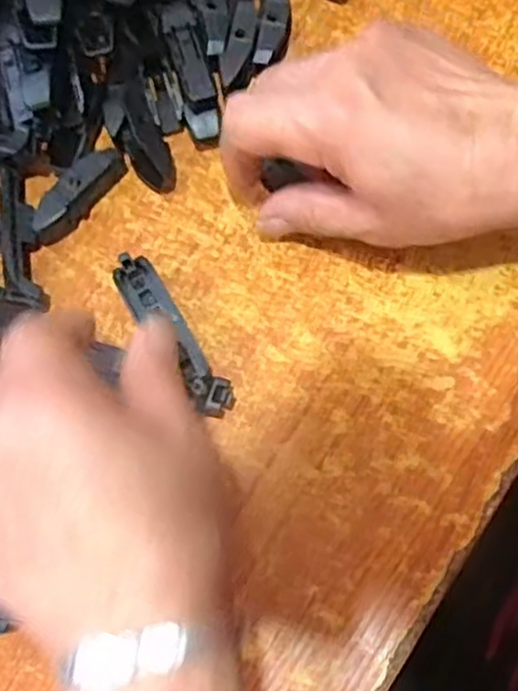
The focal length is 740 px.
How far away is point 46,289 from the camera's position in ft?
1.141

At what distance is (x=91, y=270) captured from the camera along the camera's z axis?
349mm

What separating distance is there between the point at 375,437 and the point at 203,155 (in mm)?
159

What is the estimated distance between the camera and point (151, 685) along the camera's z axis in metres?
0.192

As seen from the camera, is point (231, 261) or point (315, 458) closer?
point (315, 458)

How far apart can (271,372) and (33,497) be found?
13.8 centimetres

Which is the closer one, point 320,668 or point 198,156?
point 320,668

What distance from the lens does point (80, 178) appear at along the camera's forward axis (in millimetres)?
346

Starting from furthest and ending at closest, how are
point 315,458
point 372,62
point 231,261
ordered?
point 231,261 → point 315,458 → point 372,62

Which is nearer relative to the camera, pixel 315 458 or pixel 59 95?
pixel 315 458

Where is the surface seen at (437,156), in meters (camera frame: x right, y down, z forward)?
(0.064, -0.068, 0.271)

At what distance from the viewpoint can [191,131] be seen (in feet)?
1.187

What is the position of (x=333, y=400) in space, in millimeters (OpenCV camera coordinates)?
(33, 24, 322)

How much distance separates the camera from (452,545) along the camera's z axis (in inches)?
11.72

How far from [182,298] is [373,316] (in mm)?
87

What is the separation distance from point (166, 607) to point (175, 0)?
294 mm

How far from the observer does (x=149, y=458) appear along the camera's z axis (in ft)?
0.722

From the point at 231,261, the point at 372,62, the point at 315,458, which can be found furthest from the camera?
the point at 231,261

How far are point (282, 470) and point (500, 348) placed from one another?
0.363ft

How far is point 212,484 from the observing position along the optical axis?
0.227 metres

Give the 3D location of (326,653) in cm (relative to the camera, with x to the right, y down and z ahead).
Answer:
(2.7, 12.5, 28.7)

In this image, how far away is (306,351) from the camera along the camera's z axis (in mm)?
330

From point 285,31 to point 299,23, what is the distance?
0.019 m
